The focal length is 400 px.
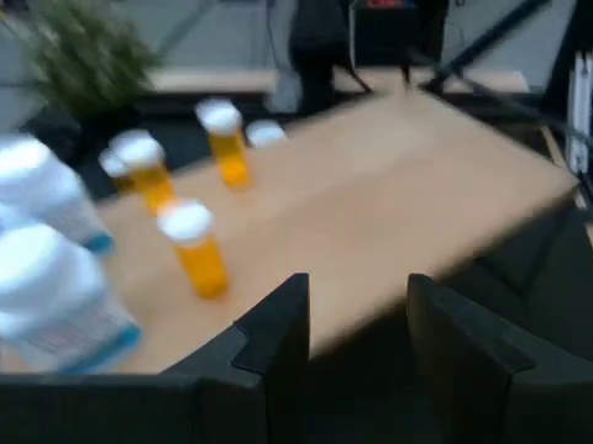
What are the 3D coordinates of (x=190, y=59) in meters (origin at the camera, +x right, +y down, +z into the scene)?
(-0.705, -1.089, 2.723)

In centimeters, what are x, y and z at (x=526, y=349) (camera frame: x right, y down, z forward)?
(3.7, 2.1, 6.2)

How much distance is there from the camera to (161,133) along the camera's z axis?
0.667 m

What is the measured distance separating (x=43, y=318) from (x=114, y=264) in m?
0.102

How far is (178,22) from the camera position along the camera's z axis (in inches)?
122.69

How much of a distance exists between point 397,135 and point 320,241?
145mm

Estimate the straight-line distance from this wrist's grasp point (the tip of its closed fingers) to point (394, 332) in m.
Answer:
0.298

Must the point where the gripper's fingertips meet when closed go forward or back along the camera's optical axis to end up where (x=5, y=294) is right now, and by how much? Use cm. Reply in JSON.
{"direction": "forward", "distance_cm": 6.0}

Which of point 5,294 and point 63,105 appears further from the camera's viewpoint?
point 63,105

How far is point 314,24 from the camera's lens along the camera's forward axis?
0.559 m

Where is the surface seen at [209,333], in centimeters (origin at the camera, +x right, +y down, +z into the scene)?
(-5.1, 6.6, 23.7)

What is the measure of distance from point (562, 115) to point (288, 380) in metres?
0.639

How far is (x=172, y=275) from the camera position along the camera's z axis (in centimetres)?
27.1

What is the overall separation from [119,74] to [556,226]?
0.574 metres

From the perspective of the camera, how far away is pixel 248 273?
0.872 feet

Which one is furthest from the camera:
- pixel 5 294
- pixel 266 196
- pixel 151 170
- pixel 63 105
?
pixel 63 105

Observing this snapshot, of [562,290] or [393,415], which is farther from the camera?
[562,290]

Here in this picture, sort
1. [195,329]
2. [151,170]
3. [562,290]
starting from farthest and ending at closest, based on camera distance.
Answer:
[562,290], [151,170], [195,329]

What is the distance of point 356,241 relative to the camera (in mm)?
277

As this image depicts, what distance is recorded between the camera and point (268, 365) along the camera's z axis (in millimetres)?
62

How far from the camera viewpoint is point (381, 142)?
1.171 ft

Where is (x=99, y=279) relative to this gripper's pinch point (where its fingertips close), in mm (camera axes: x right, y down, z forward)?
(-112, 8, 92)

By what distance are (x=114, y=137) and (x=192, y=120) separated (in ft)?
0.421

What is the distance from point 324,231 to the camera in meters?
0.287

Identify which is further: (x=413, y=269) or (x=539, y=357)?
(x=413, y=269)

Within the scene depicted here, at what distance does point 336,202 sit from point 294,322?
230 millimetres

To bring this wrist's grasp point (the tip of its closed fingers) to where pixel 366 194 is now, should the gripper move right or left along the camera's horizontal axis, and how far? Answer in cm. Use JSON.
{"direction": "right", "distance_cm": 3.8}
